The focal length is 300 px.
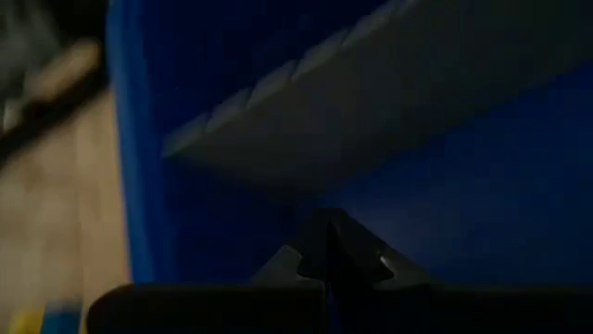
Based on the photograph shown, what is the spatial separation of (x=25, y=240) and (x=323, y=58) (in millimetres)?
637

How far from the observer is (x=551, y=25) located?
0.161 m

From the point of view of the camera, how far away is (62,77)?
64.6 cm

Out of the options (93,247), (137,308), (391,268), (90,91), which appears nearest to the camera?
(137,308)

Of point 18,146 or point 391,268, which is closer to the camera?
point 391,268

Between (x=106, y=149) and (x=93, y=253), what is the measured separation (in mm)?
180

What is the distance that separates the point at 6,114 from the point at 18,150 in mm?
111

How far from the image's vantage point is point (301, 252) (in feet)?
0.231

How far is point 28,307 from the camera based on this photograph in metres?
0.460

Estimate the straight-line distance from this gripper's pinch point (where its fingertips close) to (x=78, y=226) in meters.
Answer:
0.528

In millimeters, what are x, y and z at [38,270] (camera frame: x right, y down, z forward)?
(-418, 164, 481)

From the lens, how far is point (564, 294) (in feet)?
0.117

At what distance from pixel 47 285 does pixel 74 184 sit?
0.166 metres

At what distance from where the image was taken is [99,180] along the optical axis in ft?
1.653

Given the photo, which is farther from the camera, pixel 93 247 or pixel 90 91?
pixel 90 91

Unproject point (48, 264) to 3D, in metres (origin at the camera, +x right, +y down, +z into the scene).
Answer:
(-0.398, 0.153, 0.477)

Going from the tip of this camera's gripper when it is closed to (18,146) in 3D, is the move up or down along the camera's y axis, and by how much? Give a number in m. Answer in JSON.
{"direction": "up", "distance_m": 0.065}

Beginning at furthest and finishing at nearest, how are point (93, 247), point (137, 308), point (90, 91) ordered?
point (90, 91), point (93, 247), point (137, 308)

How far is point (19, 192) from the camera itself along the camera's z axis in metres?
0.572

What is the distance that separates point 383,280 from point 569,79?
0.231 m

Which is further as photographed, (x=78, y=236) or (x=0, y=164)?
(x=0, y=164)

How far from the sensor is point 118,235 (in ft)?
1.463

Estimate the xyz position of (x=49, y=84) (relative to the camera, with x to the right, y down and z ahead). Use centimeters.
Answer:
(-54.9, -18.6, 65.9)

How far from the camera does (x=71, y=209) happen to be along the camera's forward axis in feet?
1.652

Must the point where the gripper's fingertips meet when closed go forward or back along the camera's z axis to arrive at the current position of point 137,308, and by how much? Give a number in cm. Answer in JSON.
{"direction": "back", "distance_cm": 7.4}

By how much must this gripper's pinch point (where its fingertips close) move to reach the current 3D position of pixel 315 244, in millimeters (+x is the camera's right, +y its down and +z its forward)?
(-6, 0, -34)

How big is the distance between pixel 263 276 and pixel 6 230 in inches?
28.36
